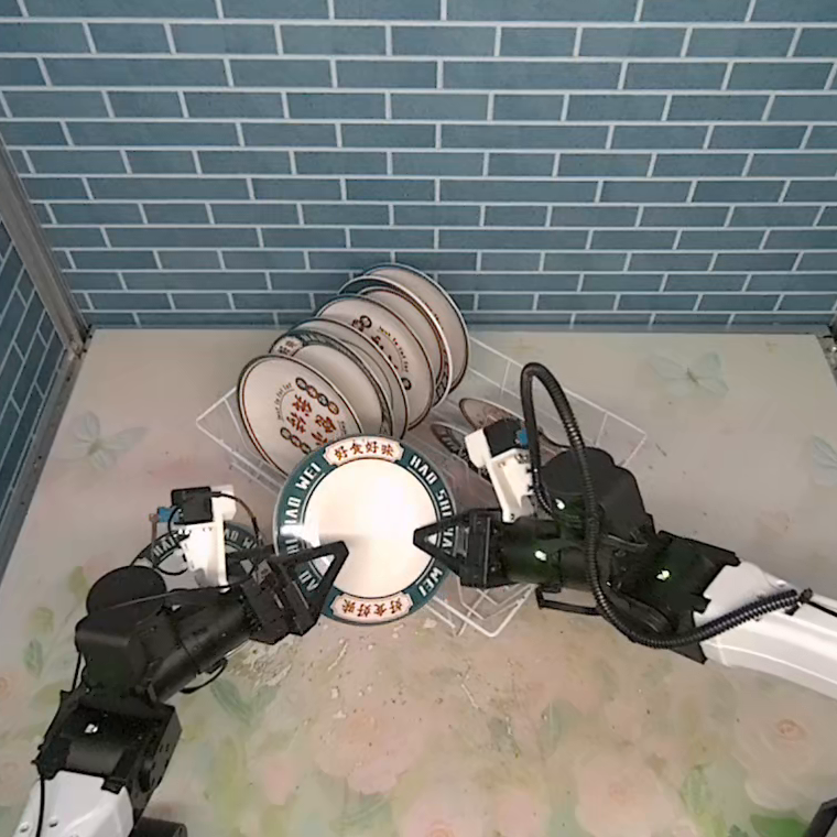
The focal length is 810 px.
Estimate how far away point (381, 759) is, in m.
0.842
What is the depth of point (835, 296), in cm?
123.5
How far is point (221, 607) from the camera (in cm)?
67.8
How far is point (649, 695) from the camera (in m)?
0.888
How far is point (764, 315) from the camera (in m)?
1.270
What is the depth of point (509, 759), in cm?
84.2
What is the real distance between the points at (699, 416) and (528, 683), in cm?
48.0
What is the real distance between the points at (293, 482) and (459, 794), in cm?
35.9
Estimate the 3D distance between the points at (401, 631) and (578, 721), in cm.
21.6
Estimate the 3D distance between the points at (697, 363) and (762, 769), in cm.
57.6
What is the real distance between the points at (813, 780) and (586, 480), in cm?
52.1
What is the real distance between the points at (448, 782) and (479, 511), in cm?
33.0
